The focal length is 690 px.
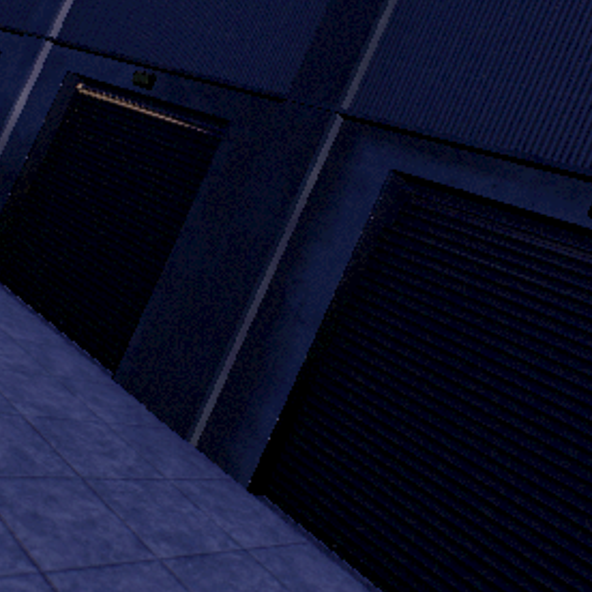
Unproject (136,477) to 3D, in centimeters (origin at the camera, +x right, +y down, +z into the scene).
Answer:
(-175, 189, 759)

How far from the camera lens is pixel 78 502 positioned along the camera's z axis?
642 centimetres

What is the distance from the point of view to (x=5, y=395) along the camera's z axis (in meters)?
7.90

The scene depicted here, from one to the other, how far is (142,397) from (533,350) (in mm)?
5503

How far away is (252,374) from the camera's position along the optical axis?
9364 millimetres

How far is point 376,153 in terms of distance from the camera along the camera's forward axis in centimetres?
898

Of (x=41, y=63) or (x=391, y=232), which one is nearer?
(x=391, y=232)

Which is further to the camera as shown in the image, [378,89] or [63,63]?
[63,63]

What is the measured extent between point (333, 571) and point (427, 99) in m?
5.62

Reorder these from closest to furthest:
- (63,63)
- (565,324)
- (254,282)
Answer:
(565,324) → (254,282) → (63,63)

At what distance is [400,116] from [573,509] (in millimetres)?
4820

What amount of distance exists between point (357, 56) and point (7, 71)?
29.6ft

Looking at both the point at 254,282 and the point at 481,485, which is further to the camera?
the point at 254,282

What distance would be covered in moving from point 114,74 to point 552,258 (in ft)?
28.2

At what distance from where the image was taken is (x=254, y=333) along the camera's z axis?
9478 mm

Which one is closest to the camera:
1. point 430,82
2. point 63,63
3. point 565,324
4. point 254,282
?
point 565,324

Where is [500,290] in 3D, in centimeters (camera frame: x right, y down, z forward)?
(229, -13, 817)

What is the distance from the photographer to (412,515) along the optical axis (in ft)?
27.1

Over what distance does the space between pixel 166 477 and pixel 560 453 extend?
4180 millimetres

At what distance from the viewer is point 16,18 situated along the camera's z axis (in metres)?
15.0

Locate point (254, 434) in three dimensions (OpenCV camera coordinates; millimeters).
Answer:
(-585, 1710, 9169)

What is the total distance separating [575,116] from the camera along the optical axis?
771 cm

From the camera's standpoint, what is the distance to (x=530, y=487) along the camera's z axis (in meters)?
7.67
